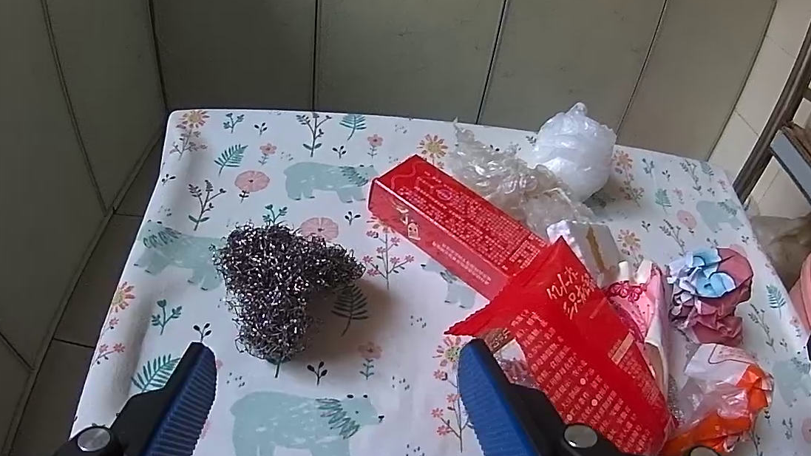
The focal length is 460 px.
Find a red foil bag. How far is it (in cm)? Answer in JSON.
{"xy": [581, 360], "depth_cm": 15.4}
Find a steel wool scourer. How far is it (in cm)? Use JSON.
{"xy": [282, 282], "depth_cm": 19.4}
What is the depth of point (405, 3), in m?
0.860
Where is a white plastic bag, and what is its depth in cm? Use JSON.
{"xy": [577, 157], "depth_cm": 27.6}
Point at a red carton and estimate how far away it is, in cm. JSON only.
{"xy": [455, 223], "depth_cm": 24.6}
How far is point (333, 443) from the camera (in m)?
0.183
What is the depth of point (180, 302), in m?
0.227
